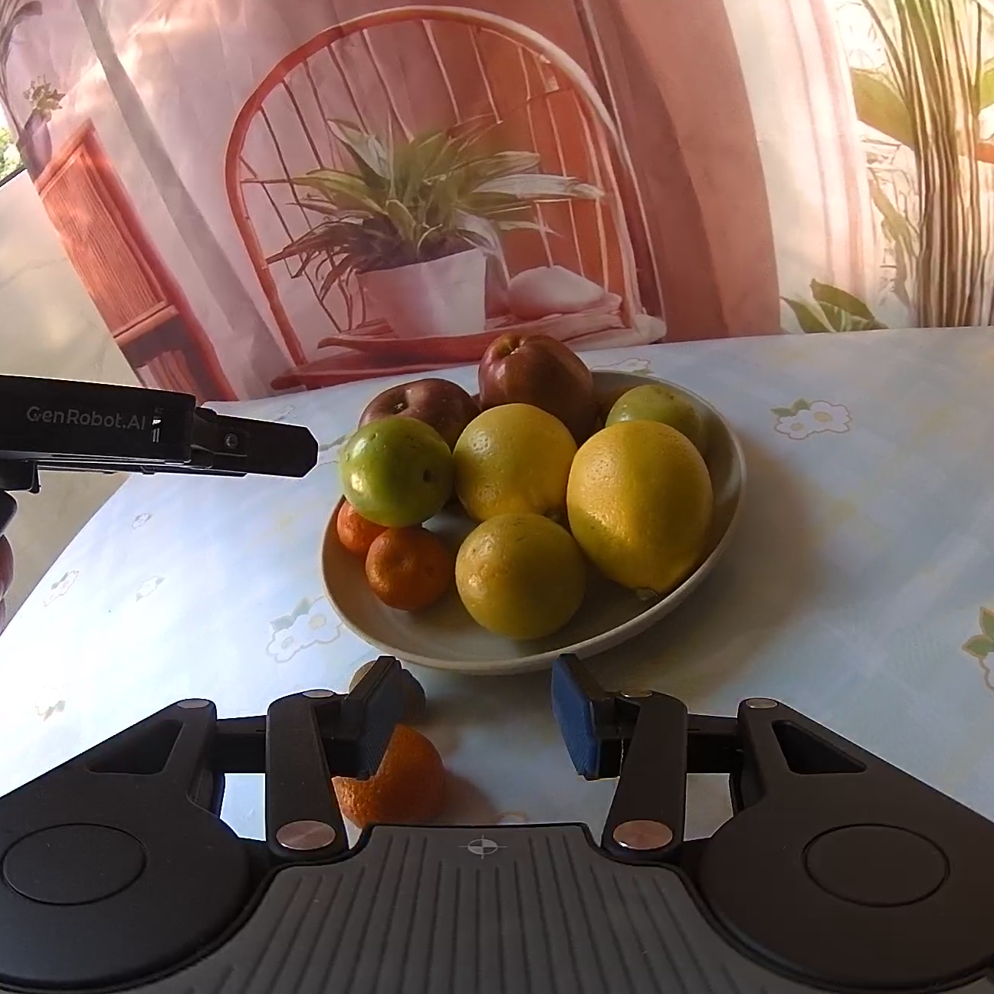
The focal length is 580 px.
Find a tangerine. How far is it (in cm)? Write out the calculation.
Pixel: (410, 570)
Endpoints: (377, 537), (438, 598)
Apparent size = √((438 − 377)² + (598 − 537)²) = 86 px
Real size ≈ 3.6 cm
Distance from the camera = focal length × real size / apparent size = 580 × 3.6 / 86 = 24.3 cm
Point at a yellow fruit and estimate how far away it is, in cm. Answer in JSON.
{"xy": [640, 497], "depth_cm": 18.7}
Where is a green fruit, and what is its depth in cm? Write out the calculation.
Pixel: (397, 477)
Endpoints: (339, 477), (452, 466)
Apparent size = √((452 − 339)² + (477 − 466)²) = 114 px
Real size ≈ 4.7 cm
Distance from the camera = focal length × real size / apparent size = 580 × 4.7 / 114 = 23.9 cm
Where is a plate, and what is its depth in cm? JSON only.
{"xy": [440, 635], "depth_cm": 23.1}
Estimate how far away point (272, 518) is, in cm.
36.1
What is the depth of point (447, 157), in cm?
41.7
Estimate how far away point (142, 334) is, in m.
0.670
